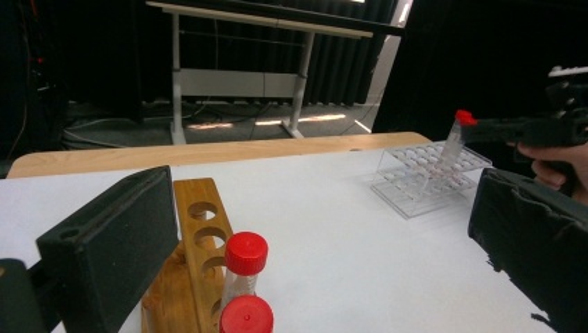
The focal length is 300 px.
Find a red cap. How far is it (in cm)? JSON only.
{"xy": [246, 253], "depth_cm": 14.3}
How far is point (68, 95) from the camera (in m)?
1.756
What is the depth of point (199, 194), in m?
0.248
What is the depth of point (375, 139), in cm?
69.3
